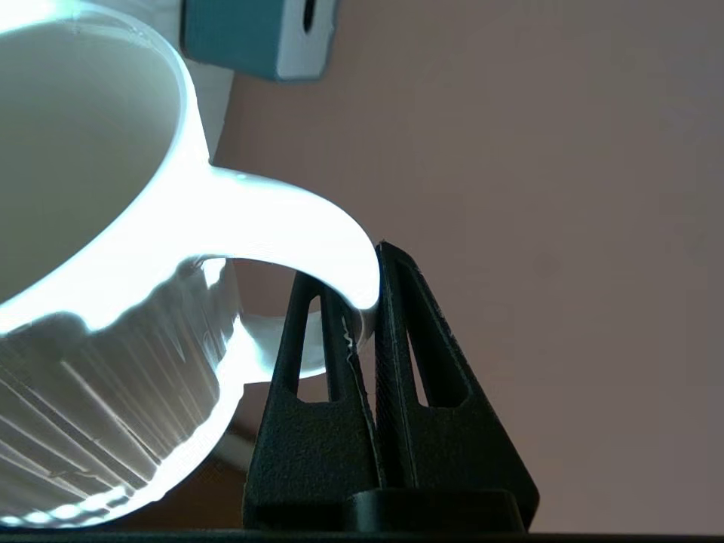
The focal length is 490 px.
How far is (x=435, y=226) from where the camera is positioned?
0.486 meters

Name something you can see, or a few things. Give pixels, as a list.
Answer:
- cup [27, 248]

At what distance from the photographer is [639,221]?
42.8 cm

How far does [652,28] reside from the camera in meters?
0.376

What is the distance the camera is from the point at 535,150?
433 millimetres

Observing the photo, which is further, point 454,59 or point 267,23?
point 454,59

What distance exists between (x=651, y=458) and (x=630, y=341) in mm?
133

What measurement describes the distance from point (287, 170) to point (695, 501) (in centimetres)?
53.2

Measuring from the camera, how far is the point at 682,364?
45.9 cm

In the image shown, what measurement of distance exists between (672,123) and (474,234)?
0.176 m

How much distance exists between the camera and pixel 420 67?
0.438 m

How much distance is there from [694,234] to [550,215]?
0.111 m

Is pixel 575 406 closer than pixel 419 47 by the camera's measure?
No

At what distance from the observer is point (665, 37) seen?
1.235 feet

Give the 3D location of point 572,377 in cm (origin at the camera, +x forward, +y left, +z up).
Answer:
(49.8, -20.8, -10.6)

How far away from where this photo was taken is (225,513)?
0.656 metres

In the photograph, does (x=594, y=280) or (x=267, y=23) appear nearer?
(x=267, y=23)

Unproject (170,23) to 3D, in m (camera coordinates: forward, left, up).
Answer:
(0.396, 0.162, 0.210)
